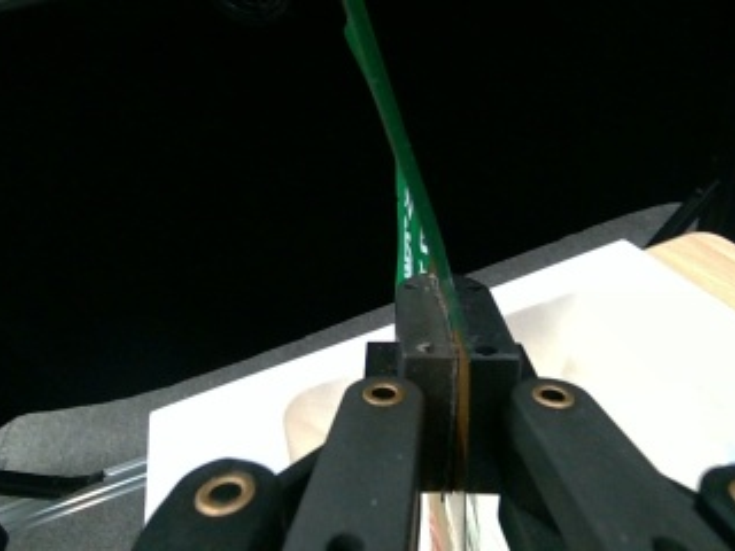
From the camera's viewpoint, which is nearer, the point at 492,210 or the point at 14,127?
the point at 14,127

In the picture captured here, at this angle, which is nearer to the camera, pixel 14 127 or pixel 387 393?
pixel 387 393

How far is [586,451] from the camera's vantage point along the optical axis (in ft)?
0.190

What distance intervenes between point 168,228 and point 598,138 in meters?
0.929

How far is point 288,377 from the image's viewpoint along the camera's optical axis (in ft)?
1.505

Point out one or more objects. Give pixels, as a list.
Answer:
- thin green film (407, 193)

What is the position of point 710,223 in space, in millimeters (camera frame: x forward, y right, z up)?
(1293, 921, 139)

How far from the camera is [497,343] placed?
7.9cm

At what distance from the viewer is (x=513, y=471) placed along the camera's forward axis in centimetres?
7.2

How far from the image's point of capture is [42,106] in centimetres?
80.8

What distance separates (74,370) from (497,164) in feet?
3.398

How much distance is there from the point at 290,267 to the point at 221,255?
14.5cm

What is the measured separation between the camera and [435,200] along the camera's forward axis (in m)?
1.084

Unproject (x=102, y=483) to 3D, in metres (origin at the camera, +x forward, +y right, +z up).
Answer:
(1.195, -0.623, -0.490)

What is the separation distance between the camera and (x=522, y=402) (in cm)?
6.8

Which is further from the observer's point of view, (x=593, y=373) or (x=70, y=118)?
(x=70, y=118)

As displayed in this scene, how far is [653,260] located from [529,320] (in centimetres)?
21.8

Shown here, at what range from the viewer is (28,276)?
971 mm
